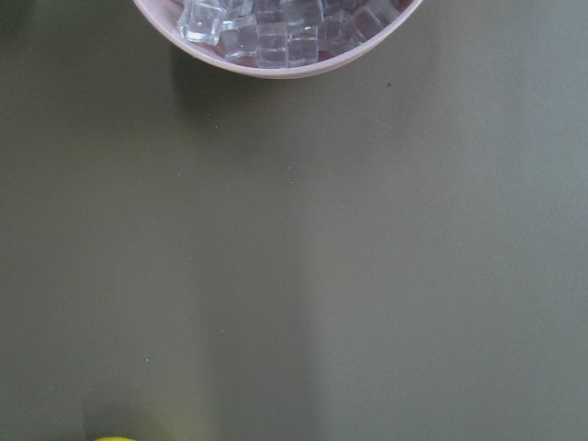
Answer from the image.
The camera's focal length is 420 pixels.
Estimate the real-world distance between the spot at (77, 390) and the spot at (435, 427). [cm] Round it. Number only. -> 30
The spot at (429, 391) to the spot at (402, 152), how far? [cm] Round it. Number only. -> 19
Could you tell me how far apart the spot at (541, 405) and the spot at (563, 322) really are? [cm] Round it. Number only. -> 7
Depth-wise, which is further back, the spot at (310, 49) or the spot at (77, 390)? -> spot at (77, 390)
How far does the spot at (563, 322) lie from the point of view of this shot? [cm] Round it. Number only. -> 32
